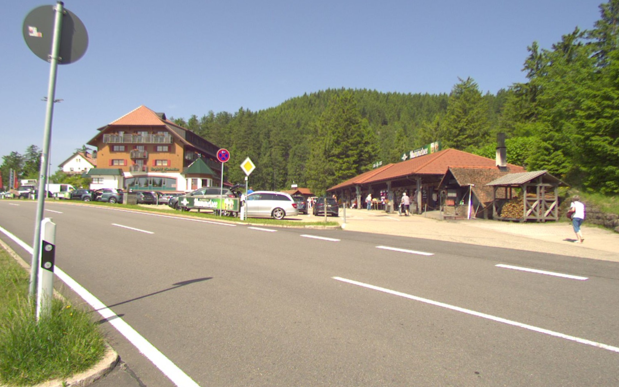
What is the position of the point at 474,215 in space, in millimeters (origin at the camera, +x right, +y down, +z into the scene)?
(11566, 1461, 28888)

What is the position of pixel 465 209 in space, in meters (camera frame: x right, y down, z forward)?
(10.93, 1.06, 28.82)

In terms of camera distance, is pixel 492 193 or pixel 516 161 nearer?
pixel 492 193

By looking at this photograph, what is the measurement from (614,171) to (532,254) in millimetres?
14753

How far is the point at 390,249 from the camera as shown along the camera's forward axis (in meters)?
10.1

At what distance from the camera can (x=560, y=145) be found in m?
26.1

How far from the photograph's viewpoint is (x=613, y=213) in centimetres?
1971

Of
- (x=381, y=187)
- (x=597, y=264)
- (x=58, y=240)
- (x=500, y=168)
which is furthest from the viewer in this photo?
(x=381, y=187)

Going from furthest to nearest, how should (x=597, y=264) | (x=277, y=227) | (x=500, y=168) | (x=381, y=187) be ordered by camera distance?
(x=381, y=187), (x=500, y=168), (x=277, y=227), (x=597, y=264)

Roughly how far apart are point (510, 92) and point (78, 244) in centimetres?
6803

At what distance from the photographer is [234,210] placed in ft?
60.0

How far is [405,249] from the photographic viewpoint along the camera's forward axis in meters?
10.3

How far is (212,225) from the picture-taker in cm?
1613

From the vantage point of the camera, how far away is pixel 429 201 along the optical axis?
119ft

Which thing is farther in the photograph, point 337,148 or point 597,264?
point 337,148

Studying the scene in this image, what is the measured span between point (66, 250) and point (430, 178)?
91.8ft

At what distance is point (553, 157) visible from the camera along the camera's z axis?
26.2m

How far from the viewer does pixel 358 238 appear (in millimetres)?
12720

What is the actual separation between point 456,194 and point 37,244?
29.2 metres

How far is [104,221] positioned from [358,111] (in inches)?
2470

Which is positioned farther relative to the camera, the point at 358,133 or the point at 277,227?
the point at 358,133

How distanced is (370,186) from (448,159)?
37.6ft

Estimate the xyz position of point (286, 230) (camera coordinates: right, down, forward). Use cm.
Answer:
(-84, 128, 1475)
